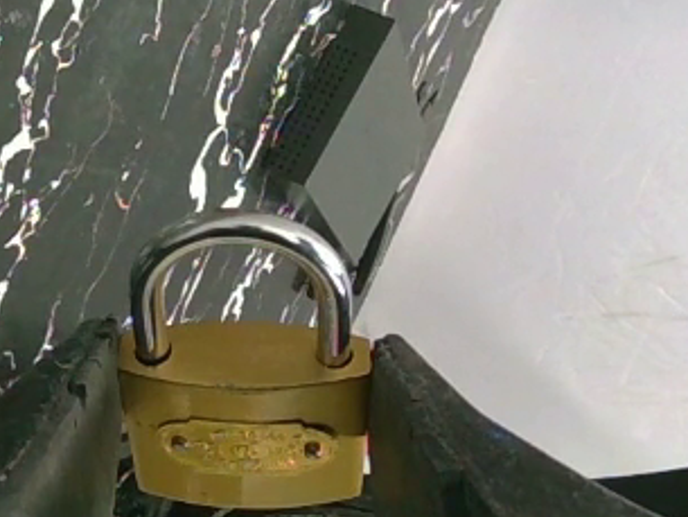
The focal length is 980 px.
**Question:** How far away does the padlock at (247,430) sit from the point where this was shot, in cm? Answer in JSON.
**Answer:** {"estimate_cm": 14.4}

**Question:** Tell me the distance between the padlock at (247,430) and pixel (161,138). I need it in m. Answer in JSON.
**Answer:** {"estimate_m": 0.264}

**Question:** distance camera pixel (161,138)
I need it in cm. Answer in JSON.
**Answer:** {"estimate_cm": 39.0}

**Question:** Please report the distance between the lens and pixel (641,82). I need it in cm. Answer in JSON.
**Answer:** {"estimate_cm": 78.4}

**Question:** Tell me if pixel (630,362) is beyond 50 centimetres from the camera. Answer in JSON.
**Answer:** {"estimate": true}

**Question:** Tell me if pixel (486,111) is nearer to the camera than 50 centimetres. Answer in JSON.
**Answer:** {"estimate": false}

